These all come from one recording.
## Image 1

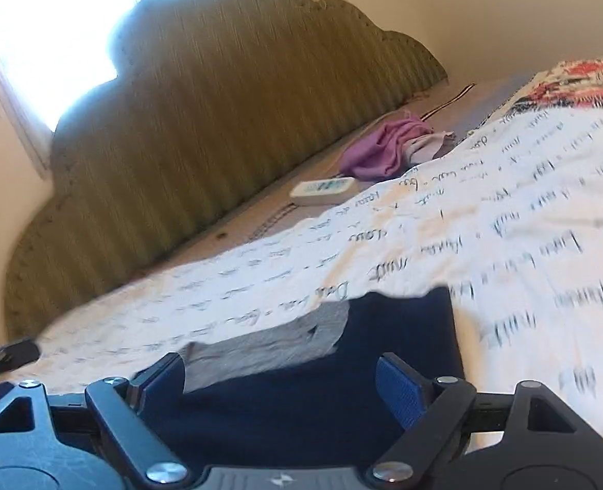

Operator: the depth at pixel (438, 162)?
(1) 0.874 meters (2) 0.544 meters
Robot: 2
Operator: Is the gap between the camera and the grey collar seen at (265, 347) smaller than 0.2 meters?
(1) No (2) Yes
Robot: 1
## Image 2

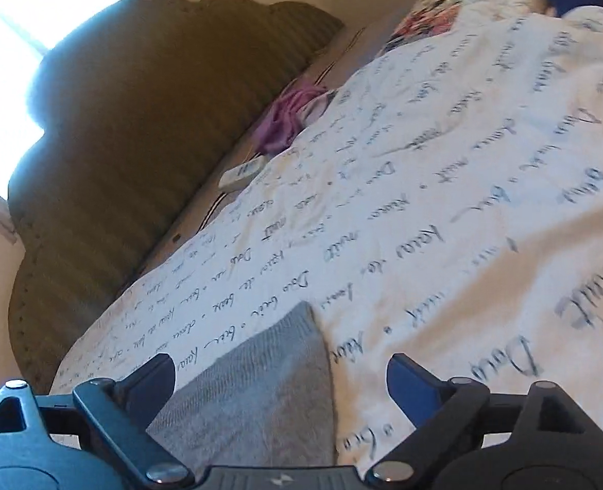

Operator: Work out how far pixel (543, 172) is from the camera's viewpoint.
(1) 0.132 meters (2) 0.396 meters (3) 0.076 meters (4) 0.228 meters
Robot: 4
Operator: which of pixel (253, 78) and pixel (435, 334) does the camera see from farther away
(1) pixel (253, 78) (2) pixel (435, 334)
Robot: 1
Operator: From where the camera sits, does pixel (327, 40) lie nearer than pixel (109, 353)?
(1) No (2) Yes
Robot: 1
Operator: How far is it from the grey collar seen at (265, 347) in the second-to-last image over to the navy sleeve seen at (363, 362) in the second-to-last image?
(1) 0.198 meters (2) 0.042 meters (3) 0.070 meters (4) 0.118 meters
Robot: 4
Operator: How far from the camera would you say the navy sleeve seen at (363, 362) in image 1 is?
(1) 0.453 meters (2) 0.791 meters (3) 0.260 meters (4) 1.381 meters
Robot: 3
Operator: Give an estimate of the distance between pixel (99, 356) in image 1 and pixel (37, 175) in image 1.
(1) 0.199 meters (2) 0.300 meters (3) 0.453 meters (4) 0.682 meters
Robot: 4
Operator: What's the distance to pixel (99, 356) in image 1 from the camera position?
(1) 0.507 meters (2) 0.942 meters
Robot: 1
